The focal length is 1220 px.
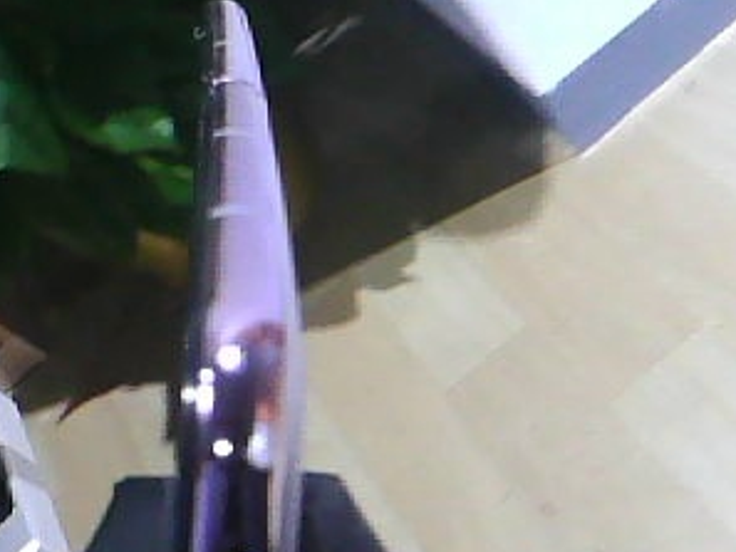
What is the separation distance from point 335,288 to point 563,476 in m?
0.432

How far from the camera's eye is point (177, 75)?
1.223m

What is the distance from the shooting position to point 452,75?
1709mm

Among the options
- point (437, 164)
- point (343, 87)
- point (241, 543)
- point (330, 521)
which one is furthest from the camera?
point (343, 87)

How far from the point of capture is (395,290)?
1.557 metres

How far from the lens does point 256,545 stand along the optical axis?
0.273 feet

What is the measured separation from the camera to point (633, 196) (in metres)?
1.452

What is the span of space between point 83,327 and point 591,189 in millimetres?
803

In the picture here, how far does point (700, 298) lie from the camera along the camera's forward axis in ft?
4.399

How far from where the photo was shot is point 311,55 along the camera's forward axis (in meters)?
1.892

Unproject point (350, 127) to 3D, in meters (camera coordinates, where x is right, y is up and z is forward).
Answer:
(-0.023, 0.213, 1.759)

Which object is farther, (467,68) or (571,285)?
(467,68)

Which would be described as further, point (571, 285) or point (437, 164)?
point (437, 164)

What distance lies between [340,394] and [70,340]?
0.537m

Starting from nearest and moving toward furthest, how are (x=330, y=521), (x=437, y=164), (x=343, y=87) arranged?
(x=330, y=521) < (x=437, y=164) < (x=343, y=87)

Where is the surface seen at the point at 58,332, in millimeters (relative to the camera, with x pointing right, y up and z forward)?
(-480, -90, 1873)

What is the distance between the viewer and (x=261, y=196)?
121mm

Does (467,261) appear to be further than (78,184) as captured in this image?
Yes

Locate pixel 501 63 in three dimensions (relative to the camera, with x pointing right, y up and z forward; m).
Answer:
(0.153, 0.244, 1.428)

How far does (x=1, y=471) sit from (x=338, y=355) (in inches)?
38.67

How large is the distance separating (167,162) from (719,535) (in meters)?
0.641

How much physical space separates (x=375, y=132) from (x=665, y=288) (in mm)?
517

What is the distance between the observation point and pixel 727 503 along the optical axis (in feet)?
3.977
